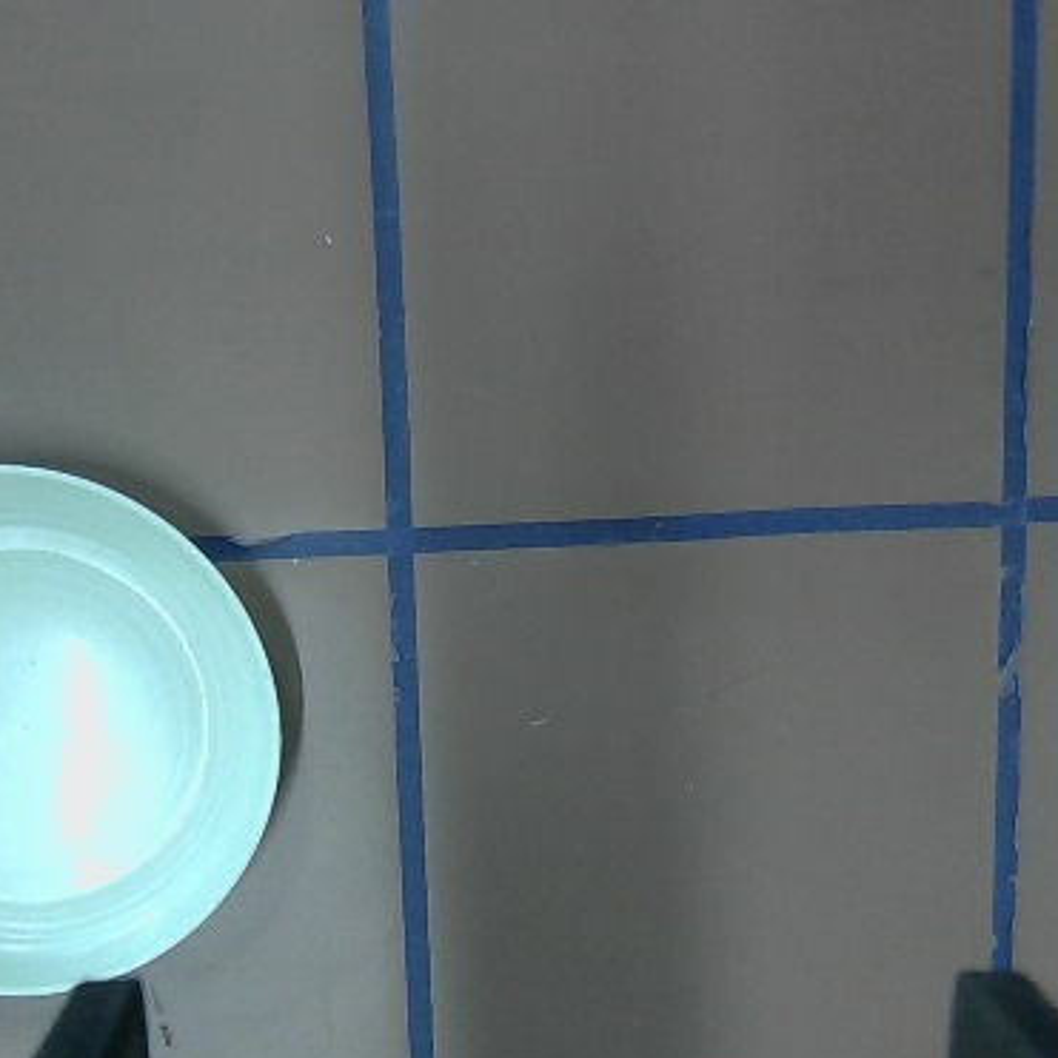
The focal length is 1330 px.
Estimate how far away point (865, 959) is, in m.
0.54
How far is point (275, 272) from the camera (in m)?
0.49
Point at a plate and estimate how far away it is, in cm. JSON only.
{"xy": [7, 725], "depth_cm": 50.5}
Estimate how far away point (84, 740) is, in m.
0.51
